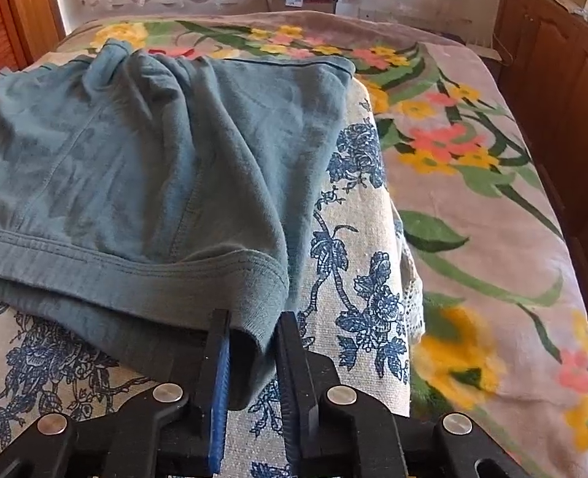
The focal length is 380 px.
depth of the surface at x=157, y=143
A: 8.5 inches B: 4.6 inches C: 15.6 inches
Answer: A: 8.5 inches
closer to camera: the surface at x=24, y=64 or the surface at x=397, y=390?
A: the surface at x=24, y=64 B: the surface at x=397, y=390
Answer: B: the surface at x=397, y=390
ok so the surface at x=412, y=291 and the surface at x=196, y=337, which one is further away from the camera in this shot
A: the surface at x=196, y=337 B: the surface at x=412, y=291
Answer: B: the surface at x=412, y=291
What's the camera's distance to the surface at x=107, y=142?
A: 26.6 inches B: 15.2 inches C: 8.7 inches D: 4.9 inches
Answer: C: 8.7 inches
